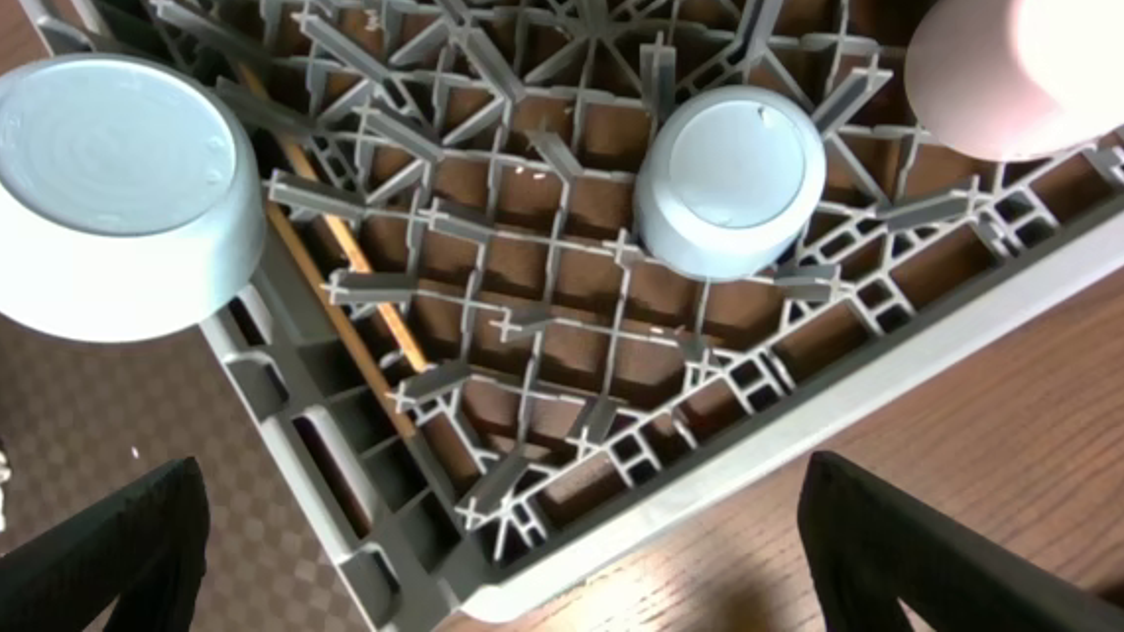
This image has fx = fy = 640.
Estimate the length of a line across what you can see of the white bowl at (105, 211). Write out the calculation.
True size ≈ 11.2 cm
Edge pixels: (80, 340), (132, 59)
Size in the image = √((132 - 80)² + (340 - 59)²) = 286 px
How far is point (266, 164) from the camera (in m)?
0.364
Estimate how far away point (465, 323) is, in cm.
32.7
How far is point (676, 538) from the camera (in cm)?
31.8
